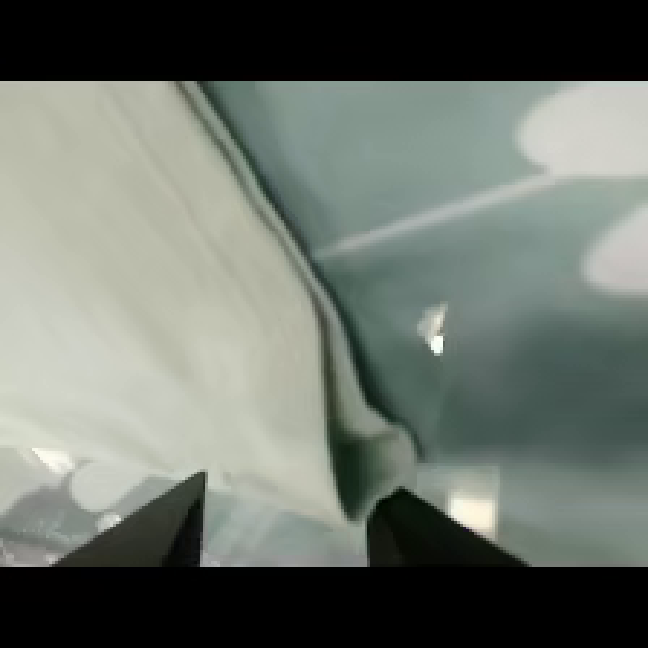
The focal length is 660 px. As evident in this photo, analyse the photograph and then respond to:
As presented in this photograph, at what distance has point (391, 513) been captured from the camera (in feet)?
0.55

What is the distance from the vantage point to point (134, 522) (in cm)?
15.3

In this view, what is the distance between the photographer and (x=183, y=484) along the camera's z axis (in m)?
0.18
